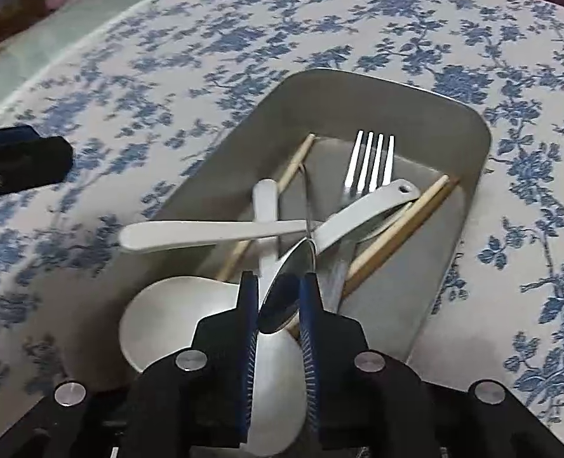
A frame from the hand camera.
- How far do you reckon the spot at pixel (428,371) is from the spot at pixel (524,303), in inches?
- They're about 2.5 inches apart.
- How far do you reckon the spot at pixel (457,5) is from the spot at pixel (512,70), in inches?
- They're about 5.8 inches apart.
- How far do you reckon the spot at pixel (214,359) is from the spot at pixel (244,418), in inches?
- They're about 0.7 inches apart.
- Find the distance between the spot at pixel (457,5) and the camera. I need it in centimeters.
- Approximately 36.8 centimeters.
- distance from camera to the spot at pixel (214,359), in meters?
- The spot at pixel (214,359) sits about 0.083 meters away.
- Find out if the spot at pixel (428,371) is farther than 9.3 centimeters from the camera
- Yes.
